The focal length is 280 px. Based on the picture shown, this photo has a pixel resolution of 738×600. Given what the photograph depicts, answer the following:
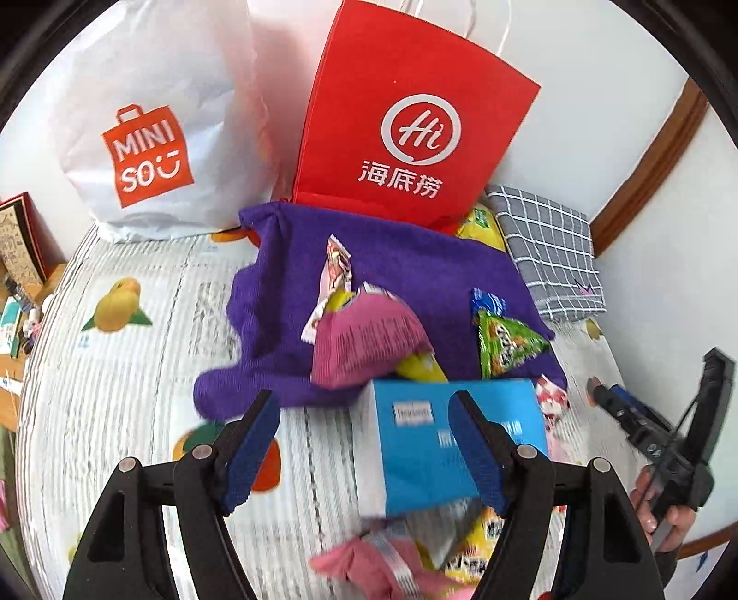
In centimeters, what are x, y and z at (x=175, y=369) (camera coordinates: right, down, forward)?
(-15.1, 3.9, 19.1)

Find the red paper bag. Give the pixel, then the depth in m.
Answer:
(414, 129), 0.235 m

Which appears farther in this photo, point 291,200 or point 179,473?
point 291,200

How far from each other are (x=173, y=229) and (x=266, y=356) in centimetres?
20.0

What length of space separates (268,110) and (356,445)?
38.0cm

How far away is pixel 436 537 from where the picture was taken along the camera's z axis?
0.17 meters

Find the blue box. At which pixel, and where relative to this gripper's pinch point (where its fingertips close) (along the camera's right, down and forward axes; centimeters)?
[414,443], offset (3.1, 3.9, 2.8)

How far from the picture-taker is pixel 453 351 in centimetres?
28.1

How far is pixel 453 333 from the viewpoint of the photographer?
0.967ft

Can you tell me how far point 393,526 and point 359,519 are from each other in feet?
0.09

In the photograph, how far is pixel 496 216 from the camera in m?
0.39

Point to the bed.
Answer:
(115, 392)

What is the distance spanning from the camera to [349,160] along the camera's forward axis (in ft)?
0.86

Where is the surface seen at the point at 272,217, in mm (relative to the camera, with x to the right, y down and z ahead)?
(-94, -107, 270)

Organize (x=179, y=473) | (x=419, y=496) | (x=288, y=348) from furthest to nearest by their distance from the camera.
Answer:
(x=288, y=348) → (x=419, y=496) → (x=179, y=473)

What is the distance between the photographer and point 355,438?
7.87 inches

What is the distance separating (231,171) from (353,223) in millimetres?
149

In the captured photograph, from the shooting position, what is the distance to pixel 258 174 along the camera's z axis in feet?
0.84

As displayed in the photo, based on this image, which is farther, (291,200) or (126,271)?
(291,200)

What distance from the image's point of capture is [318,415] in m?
0.21
